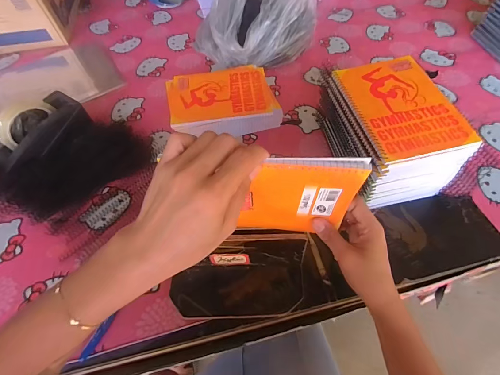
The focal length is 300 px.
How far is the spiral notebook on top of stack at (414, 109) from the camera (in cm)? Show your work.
Edges: (331, 73), (480, 145)
Actual size ≈ 25.7 cm
Apparent size = √((480 − 331)² + (145 − 73)²) = 165 px
Distance from the camera = focal length × actual size ÷ apparent size = 300 × 25.7 ÷ 165 = 46.7 cm
